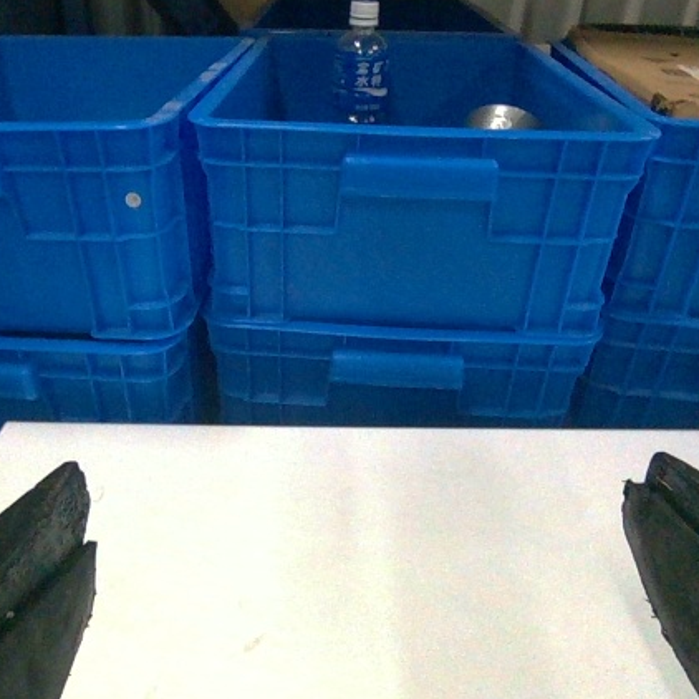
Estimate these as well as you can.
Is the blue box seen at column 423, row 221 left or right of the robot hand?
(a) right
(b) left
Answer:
a
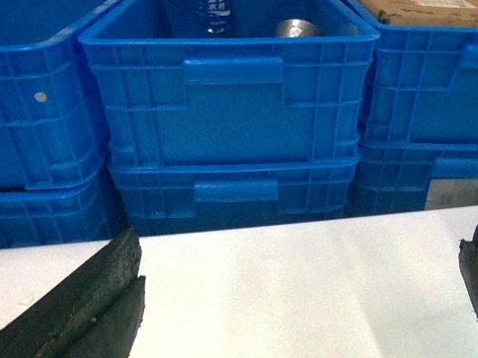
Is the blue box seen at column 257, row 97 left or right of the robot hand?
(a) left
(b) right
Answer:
a
